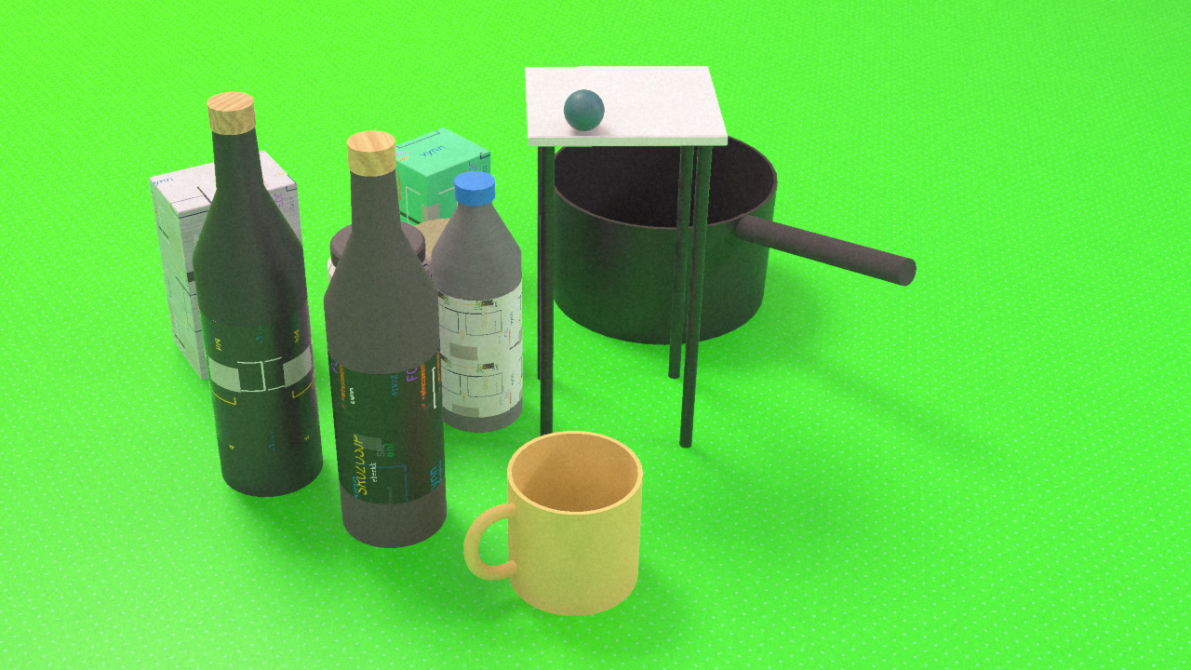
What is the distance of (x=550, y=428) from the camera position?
3.934 ft

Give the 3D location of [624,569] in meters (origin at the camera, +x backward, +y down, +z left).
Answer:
(-1.054, 0.158, -0.020)

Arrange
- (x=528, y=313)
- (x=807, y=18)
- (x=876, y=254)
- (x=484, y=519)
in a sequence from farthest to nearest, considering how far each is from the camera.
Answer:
(x=807, y=18)
(x=528, y=313)
(x=876, y=254)
(x=484, y=519)

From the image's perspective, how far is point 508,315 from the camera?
3.871 ft

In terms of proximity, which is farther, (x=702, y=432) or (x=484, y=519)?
(x=702, y=432)

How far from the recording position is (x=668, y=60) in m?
1.854

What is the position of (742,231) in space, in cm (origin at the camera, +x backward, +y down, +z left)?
(-128.9, -8.6, -12.2)

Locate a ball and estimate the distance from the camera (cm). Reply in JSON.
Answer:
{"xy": [583, 110], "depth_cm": 104.5}

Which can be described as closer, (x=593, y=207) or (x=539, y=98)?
(x=539, y=98)

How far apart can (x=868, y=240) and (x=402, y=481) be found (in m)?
0.607

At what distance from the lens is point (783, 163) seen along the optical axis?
5.354 ft

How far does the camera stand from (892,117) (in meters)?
1.732

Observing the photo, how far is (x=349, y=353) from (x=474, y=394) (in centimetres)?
19.7

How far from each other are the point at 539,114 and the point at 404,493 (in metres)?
0.280

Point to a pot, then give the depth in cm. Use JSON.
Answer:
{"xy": [639, 261], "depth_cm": 129.2}

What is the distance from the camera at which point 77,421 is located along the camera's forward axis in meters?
1.229

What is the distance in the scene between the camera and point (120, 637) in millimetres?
1029

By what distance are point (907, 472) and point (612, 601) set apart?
0.904 feet

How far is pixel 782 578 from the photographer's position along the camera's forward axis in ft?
3.581
